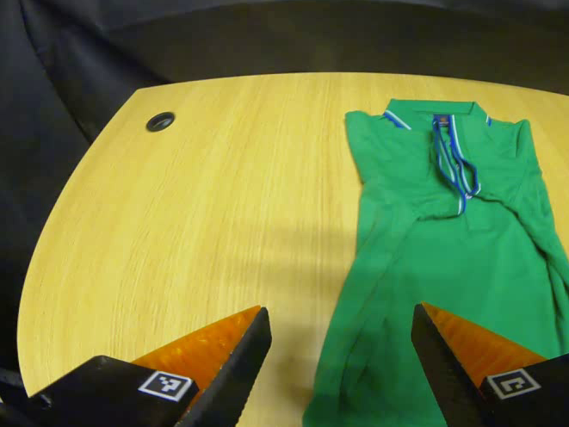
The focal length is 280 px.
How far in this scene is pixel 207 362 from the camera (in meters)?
0.090

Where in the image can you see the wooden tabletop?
[193, 214]

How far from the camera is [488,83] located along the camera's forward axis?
1.071 ft

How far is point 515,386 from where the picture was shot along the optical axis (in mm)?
44

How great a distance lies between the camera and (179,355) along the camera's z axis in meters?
0.093

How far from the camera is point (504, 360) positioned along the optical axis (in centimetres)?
6.4

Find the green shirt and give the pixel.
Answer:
[448,275]
